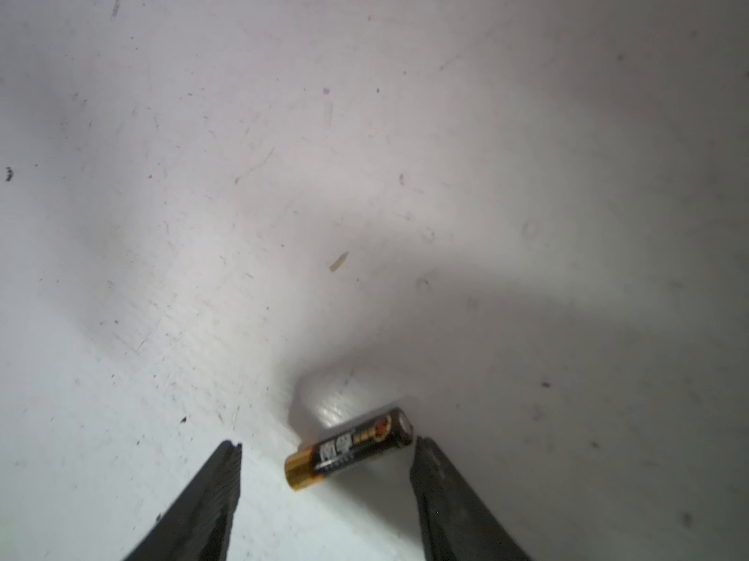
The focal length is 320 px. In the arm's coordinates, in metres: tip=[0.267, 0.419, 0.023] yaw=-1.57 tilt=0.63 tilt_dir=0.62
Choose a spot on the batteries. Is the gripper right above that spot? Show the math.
Batteries: pixel (349, 449)
Spot straight below the gripper: (333, 443)
Gap right in the image ≈ 0.006 m
Gap up in the image ≈ 0.000 m
Image right, in the arm's axes = (cos(yaw), sin(yaw)) = (cos(-1.57), sin(-1.57)) = (0.001, -1.000)
Image up, in the arm's axes = (-sin(yaw), cos(yaw)) = (1.000, 0.001)
Move = gap right * image right + gap up * image up = 0.006 * (0.001, -1.000) + 0.000 * (1.000, 0.001) = (0.000, -0.006) m
Target = tip + move = (0.267, 0.419) + (0.000, -0.006) = (0.267, 0.413) m
Length of the move = sqrt(0.000^2 + (-0.006)^2) = 0.006 m
Lined up (within 0.02 m)? 0.006 < 0.02, so yes
